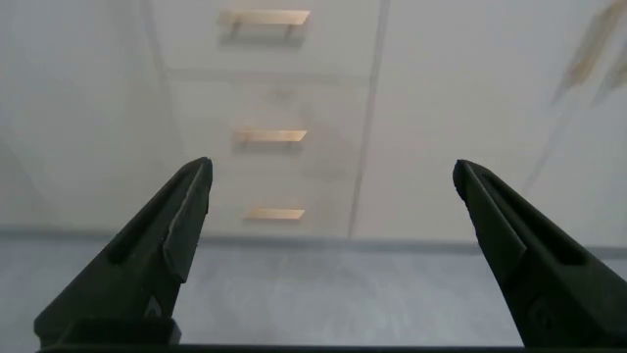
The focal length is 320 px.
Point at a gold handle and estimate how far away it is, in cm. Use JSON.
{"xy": [260, 212], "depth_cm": 85.7}
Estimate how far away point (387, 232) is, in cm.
92.9
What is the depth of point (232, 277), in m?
0.881
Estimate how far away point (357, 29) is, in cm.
56.7
